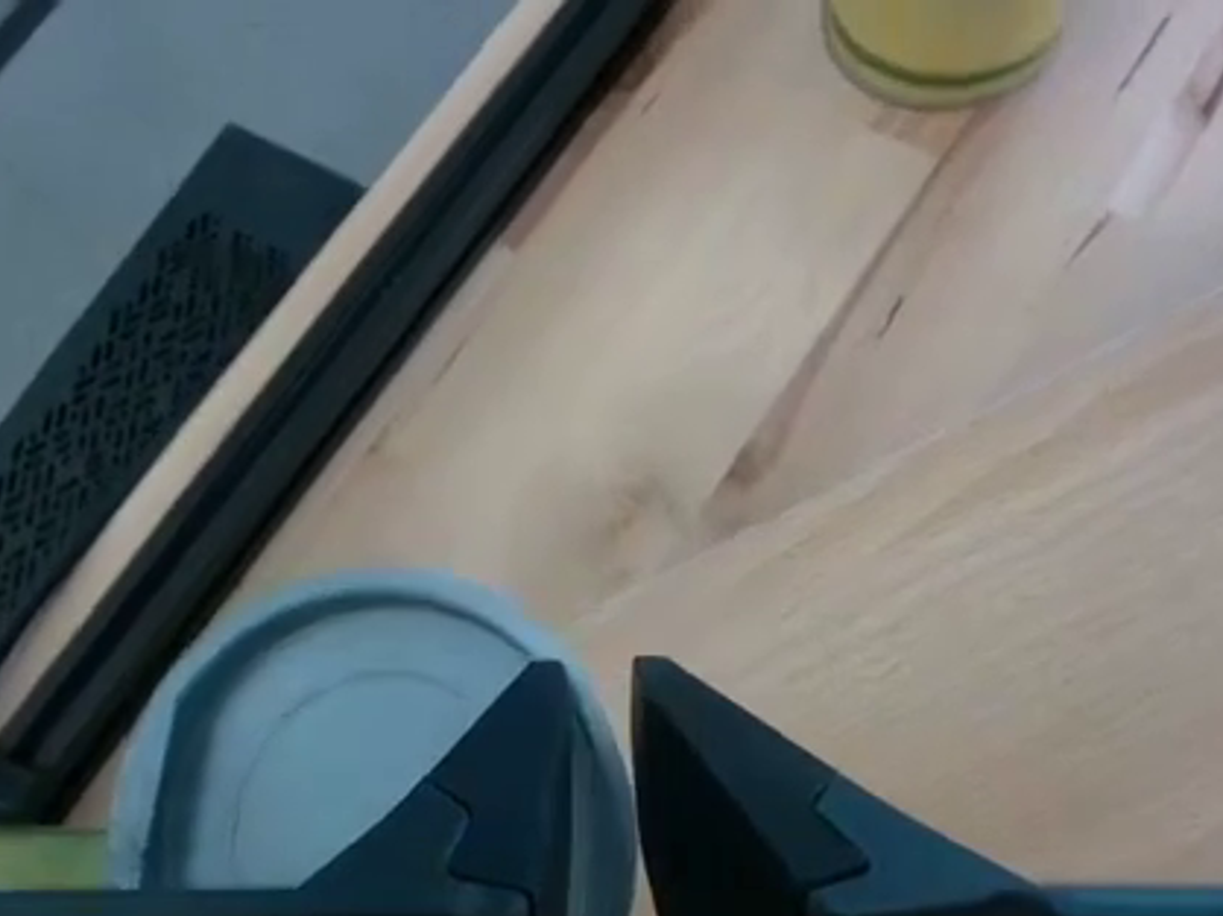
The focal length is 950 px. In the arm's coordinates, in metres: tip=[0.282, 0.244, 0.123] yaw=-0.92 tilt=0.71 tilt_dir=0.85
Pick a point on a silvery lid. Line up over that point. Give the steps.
Silvery lid: pixel (340, 744)
Where the gripper would land: (648, 796)
Error right in the image ≈ -0.033 m
Error up in the image ≈ -0.004 m
Image right, in the arm's axes = (cos(yaw), sin(yaw)) = (cos(-0.92), sin(-0.92)) = (0.606, -0.796)
Image up, in the arm's axes = (-sin(yaw), cos(yaw)) = (0.796, 0.606)
Move = error right × image right + error up × image up = -0.033 × (0.606, -0.796) + (-0.004) × (0.796, 0.606) = (-0.023, 0.024) m
Goal = tip + move = (0.282, 0.244) + (-0.023, 0.024) = (0.259, 0.268) m
Distance to move = √((-0.023)² + 0.024²) = 0.033 m
Lined up to begin with (within 0.02 m)? 0.033 ≥ 0.02, so no
